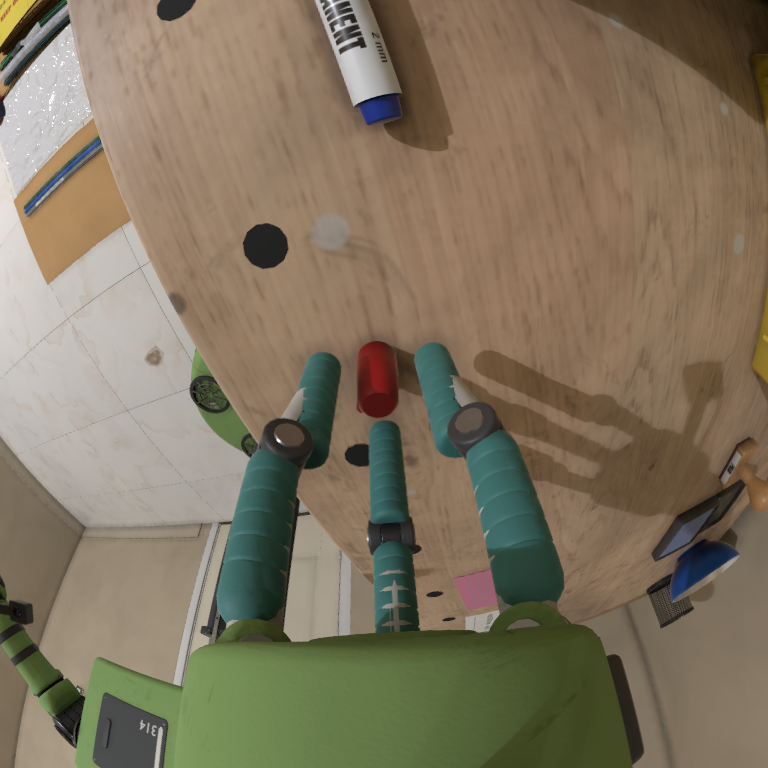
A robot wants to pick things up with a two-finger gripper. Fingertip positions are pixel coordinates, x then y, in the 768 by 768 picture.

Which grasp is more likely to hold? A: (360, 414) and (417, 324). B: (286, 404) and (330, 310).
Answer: A

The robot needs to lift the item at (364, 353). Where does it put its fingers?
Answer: [[330, 367], [419, 365]]

